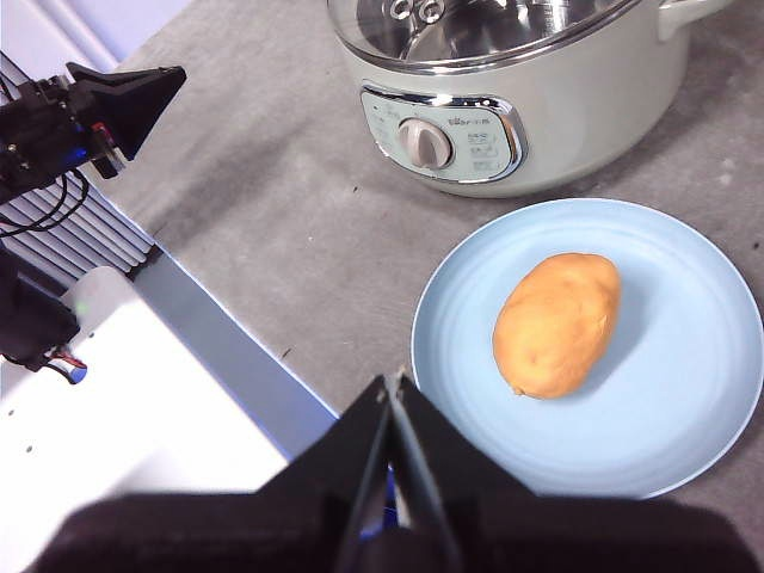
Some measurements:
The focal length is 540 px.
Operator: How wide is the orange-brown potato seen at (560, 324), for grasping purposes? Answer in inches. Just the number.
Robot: 2.4
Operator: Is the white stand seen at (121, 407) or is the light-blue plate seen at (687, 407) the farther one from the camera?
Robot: white stand
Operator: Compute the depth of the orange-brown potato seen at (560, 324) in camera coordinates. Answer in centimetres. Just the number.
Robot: 29.4
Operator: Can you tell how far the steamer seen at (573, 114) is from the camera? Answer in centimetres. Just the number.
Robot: 33.0
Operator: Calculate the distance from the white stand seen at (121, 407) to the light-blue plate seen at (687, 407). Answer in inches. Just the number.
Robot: 16.1
